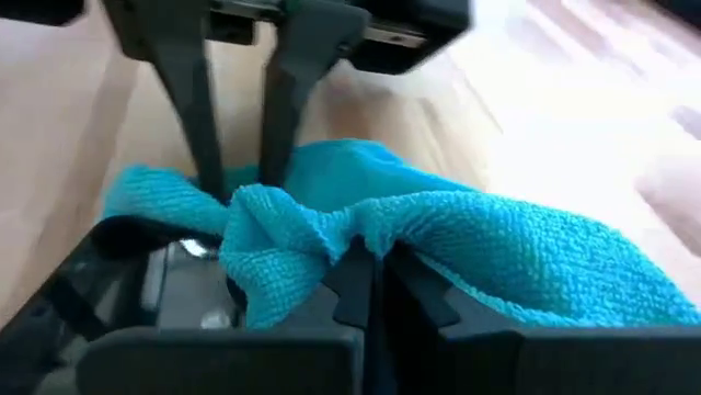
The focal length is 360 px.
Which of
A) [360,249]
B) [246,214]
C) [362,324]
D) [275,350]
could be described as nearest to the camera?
[275,350]

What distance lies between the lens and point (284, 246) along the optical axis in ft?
0.384

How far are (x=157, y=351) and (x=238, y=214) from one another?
0.089 m

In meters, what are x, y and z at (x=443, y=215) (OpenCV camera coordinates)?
(0.026, 0.005, 0.102)

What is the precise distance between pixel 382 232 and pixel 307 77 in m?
0.069

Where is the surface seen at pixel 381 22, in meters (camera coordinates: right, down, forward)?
(0.014, -0.082, 0.165)

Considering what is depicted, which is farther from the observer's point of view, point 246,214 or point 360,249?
point 246,214

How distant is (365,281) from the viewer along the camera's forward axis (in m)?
0.076

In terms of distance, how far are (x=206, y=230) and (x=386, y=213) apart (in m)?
0.067

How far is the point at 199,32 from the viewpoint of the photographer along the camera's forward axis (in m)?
0.123

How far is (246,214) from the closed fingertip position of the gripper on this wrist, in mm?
48

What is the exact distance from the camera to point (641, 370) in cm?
3.5

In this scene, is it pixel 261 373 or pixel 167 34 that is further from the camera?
pixel 167 34

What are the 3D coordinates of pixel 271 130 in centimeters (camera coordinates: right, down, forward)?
(-3.0, -2.6, 13.4)

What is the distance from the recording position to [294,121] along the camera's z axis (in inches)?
5.38

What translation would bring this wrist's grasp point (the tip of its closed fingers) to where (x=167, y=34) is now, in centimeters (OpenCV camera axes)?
(-7.3, -7.4, 1.0)

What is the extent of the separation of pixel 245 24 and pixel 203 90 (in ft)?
0.125

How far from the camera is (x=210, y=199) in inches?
5.13

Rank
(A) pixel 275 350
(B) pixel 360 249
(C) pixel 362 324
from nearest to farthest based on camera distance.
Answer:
(A) pixel 275 350 → (C) pixel 362 324 → (B) pixel 360 249

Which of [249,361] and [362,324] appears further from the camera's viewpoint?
[362,324]

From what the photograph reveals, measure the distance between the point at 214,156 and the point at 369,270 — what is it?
0.259ft

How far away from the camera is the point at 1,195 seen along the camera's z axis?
12.8 cm

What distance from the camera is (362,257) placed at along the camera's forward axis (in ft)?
0.295

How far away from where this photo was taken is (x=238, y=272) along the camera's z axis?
11.2 centimetres

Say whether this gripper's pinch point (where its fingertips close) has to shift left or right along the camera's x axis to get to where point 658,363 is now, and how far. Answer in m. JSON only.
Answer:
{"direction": "right", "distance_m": 0.020}
